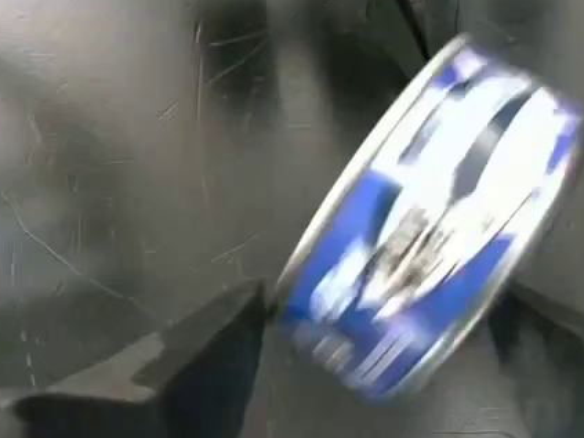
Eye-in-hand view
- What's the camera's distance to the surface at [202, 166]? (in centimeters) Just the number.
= 17.2
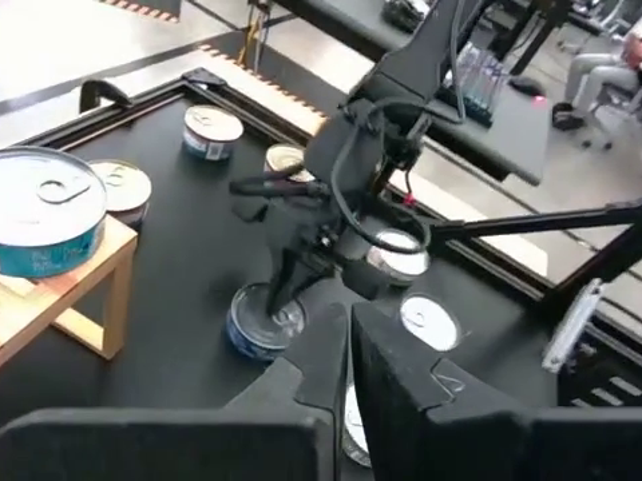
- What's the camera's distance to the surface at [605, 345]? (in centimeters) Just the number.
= 67.9
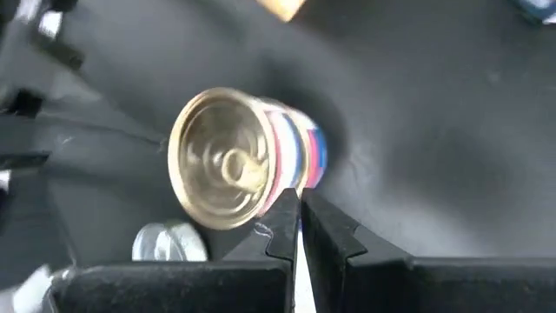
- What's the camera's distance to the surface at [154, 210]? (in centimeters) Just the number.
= 34.4
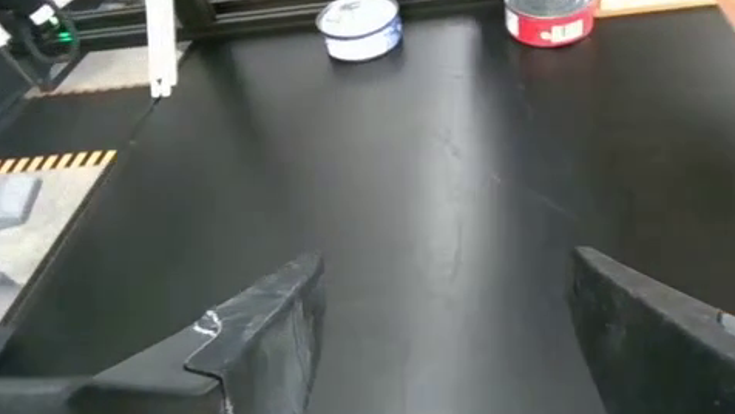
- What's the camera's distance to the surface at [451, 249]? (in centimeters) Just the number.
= 34.5
